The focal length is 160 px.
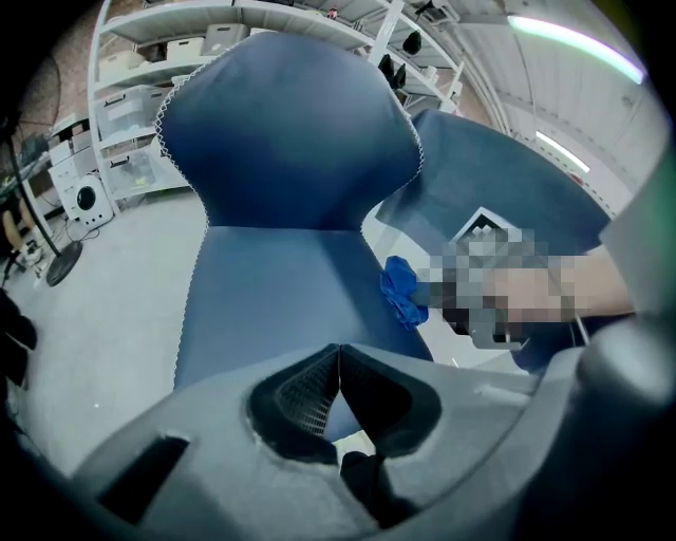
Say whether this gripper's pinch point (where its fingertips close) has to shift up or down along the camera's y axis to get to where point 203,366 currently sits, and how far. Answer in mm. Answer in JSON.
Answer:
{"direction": "down", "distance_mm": 75}

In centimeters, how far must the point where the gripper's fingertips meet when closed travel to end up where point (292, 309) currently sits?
15.2

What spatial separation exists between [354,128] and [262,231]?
0.903 feet

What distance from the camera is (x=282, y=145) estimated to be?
0.717 feet

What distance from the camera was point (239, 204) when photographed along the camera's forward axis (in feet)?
0.89

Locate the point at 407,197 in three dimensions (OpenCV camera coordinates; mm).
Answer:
(177, -181, 365)

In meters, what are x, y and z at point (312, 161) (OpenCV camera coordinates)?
(-0.045, -0.193, 0.253)

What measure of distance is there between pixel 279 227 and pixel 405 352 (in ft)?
1.17

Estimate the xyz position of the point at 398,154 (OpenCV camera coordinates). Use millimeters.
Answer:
(123, -228, 268)

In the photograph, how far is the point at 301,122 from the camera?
0.666ft

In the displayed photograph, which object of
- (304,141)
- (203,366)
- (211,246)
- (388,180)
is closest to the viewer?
(203,366)

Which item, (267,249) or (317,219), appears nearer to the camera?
(267,249)

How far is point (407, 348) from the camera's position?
24.5 centimetres

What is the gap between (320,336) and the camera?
22.5cm

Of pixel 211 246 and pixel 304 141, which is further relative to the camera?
pixel 211 246

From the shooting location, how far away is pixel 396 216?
16.43 inches

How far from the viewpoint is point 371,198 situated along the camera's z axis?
0.34m

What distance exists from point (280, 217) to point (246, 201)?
0.254 feet

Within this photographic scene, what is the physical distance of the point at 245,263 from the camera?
265 millimetres

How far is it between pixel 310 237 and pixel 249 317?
0.702 feet

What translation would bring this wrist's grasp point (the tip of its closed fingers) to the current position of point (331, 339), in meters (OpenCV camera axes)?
(-0.017, 0.054, 0.115)

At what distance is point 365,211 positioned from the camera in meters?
0.38

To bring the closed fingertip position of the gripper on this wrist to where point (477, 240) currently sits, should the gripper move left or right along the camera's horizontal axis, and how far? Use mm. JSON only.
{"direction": "right", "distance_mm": 165}

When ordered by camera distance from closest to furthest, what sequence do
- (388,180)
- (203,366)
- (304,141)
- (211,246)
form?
(203,366) < (304,141) < (211,246) < (388,180)

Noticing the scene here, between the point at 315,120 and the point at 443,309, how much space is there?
0.38 meters

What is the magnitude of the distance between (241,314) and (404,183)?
42.2 cm

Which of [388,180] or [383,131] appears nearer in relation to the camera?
[383,131]
